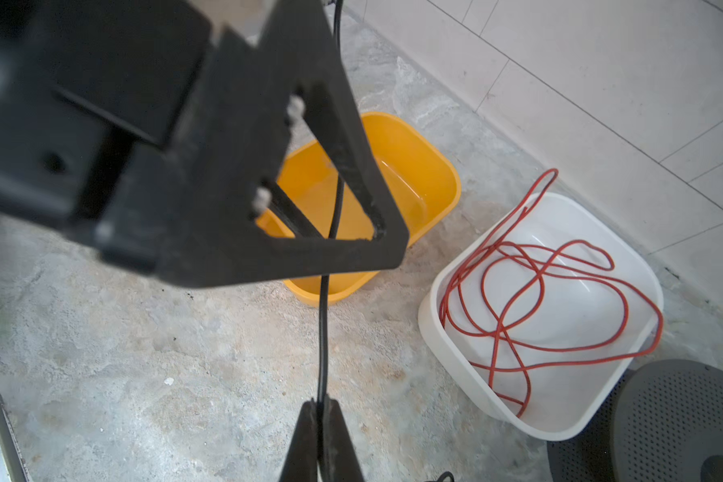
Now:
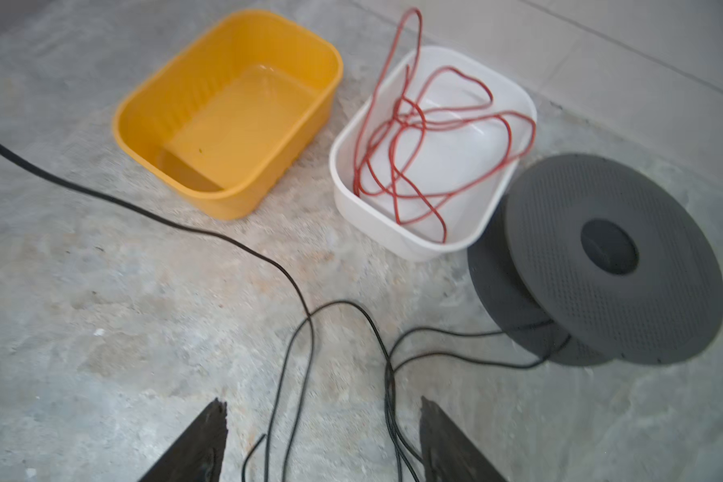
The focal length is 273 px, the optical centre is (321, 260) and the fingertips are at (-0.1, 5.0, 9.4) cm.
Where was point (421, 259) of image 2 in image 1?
[496, 417]
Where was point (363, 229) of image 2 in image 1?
[440, 360]
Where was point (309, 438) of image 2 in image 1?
out of view
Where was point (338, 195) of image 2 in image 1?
[424, 314]
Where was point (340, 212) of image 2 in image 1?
[420, 329]
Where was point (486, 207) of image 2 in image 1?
[589, 404]
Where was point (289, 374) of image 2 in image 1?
out of view
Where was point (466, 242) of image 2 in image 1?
[563, 436]
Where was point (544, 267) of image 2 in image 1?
out of view
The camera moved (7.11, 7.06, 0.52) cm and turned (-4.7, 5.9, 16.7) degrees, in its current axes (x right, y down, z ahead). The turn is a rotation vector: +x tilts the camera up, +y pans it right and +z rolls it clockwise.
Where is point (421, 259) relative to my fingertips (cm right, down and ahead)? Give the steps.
Match in image 1: (496, 417)
Lens distortion: small, but non-square pixels can throw off triangulation
Depth ≈ 29.4 cm
Right of the camera = (x - centre x) · depth / focal length = (421 - 321) · 29.4 / 273 = 10.8 cm
Down from the camera = (y - centre y) · depth / focal length = (259 - 260) · 29.4 / 273 = -0.1 cm
From the fingertips = (right, down, depth) - fingertips = (10.8, -0.1, 29.4) - (-0.1, 5.0, 9.4) = (10.9, -5.1, 20.0) cm
Between the fingers? no
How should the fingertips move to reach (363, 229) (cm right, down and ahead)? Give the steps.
Match in image 1: (440, 360)
Lens distortion: small, but non-square pixels can throw off triangulation
Depth ≈ 30.1 cm
Right of the camera ≈ 4.7 cm
Down from the camera ≈ -3.2 cm
From the fingertips = (right, down, depth) - fingertips = (4.7, -3.2, 30.1) - (-0.1, 5.0, 9.4) = (4.8, -8.2, 20.7) cm
Between the fingers? no
